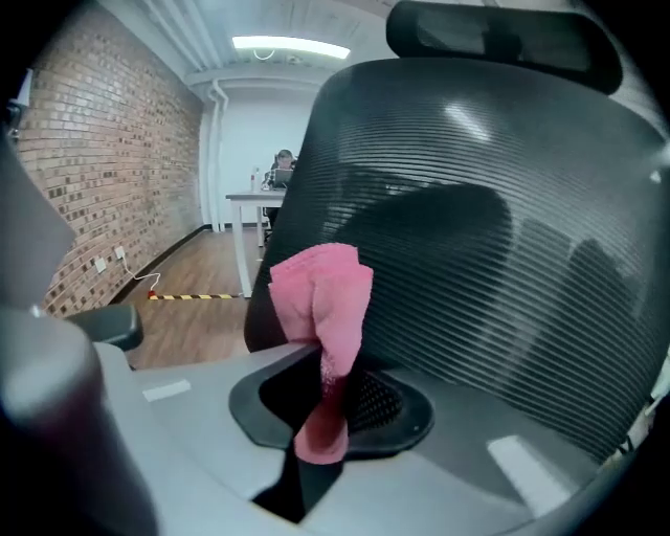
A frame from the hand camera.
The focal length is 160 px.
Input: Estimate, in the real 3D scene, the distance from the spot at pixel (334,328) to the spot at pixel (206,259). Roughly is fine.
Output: Approximately 7 ft.
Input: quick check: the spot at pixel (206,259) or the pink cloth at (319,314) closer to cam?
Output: The pink cloth at (319,314).
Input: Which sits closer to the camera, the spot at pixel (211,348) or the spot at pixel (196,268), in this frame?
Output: The spot at pixel (211,348) is nearer.
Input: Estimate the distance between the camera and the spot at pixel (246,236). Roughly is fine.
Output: About 7 ft.
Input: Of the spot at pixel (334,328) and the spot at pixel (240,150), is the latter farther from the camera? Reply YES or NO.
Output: YES
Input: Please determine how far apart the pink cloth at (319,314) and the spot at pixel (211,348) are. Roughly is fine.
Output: 3 ft
